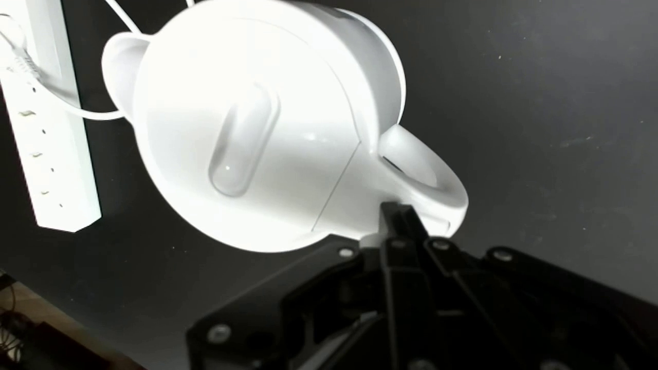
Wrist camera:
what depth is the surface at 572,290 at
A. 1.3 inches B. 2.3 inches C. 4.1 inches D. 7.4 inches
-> C
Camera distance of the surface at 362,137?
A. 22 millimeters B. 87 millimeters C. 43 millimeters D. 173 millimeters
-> D
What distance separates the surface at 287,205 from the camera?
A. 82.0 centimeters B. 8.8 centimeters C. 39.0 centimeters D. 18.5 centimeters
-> D
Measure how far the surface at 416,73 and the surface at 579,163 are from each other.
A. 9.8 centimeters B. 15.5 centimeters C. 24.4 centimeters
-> B
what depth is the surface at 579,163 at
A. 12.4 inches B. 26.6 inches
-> A
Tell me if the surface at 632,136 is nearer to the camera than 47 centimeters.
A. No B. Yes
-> B
